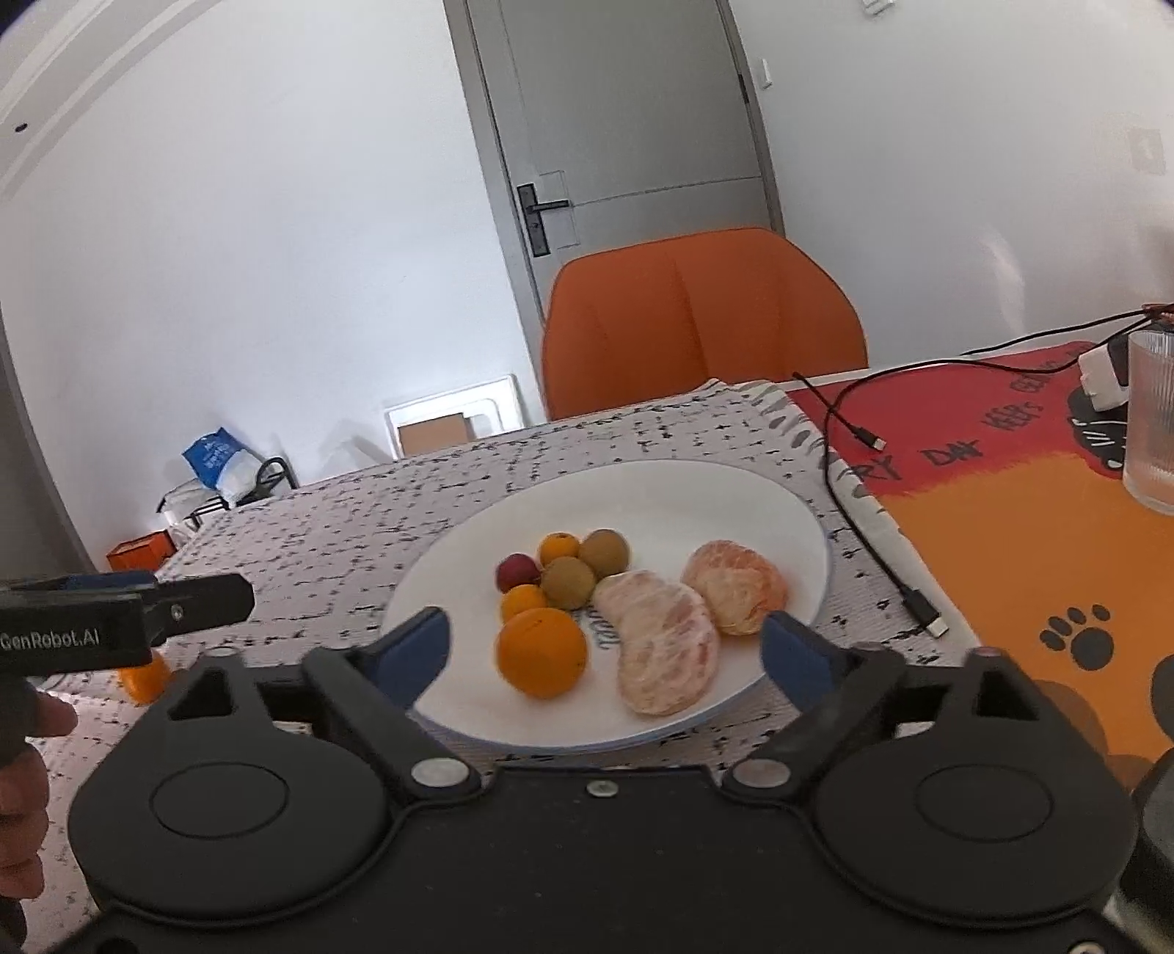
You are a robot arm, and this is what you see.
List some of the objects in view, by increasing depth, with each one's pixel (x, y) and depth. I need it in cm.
1. orange fruit: [542, 653]; 21.1 cm
2. peeled tangerine segment: [670, 641]; 21.2 cm
3. peeled tangerine segment: [739, 586]; 22.2 cm
4. orange fruit: [519, 599]; 25.8 cm
5. brown round fruit: [569, 583]; 26.2 cm
6. brown round fruit: [606, 552]; 28.0 cm
7. orange fruit: [555, 545]; 29.2 cm
8. white plate: [665, 510]; 30.9 cm
9. orange chair: [652, 321]; 77.8 cm
10. gray door: [621, 123]; 143.1 cm
11. blue white plastic bag: [219, 460]; 165.5 cm
12. orange box: [149, 552]; 179.2 cm

